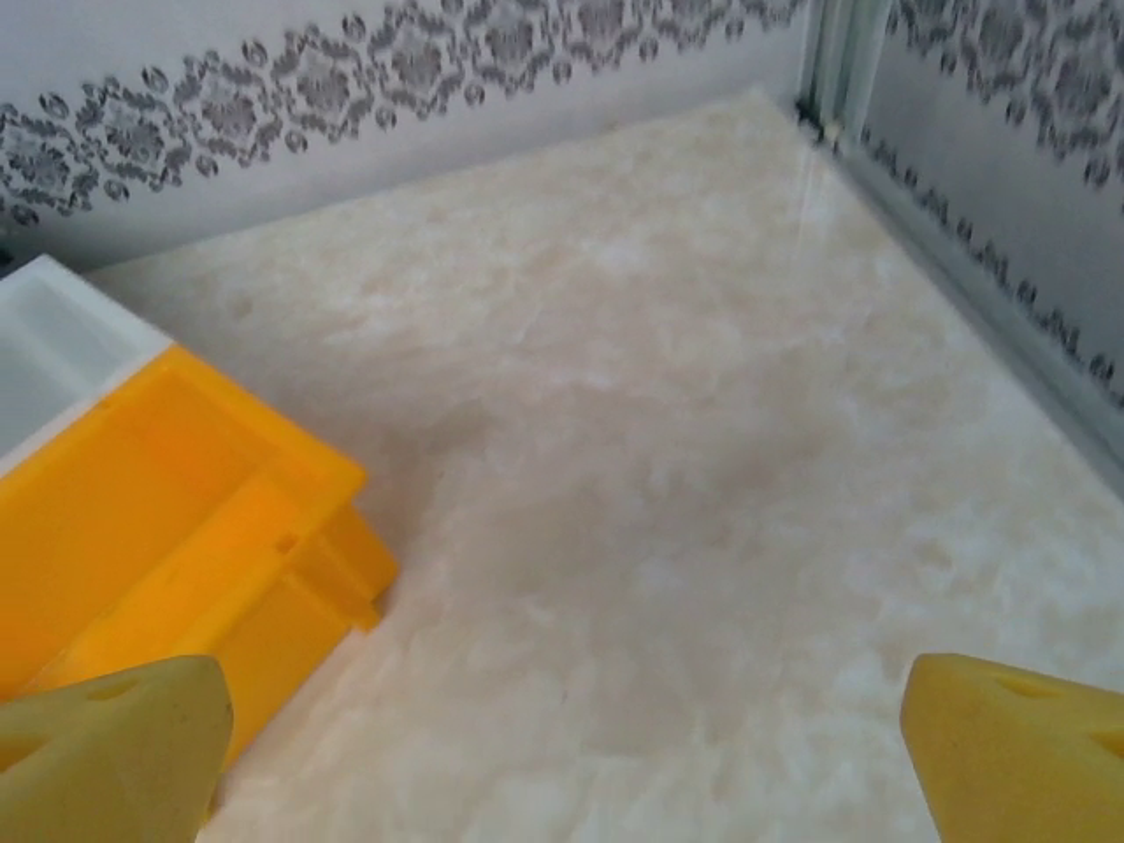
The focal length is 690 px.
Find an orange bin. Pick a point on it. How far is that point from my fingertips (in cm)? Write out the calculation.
Where the fingertips would meet: at (566, 690), depth: about 9.3 cm
Orange bin: at (181, 525), depth: about 31.4 cm
Ahead = object depth - fingertip depth = 31.4 - 9.3 = 22.1 cm
Right of the fingertips: about -17.5 cm
Down from the fingertips: about 0.9 cm
Distance = sqrt(ahead^2 + right^2 + down^2) = sqrt(22.1^2 + (-17.5)^2 + 0.9^2) = 28.2 cm
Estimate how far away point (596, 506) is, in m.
0.306
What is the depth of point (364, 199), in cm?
47.0
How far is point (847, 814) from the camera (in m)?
0.225
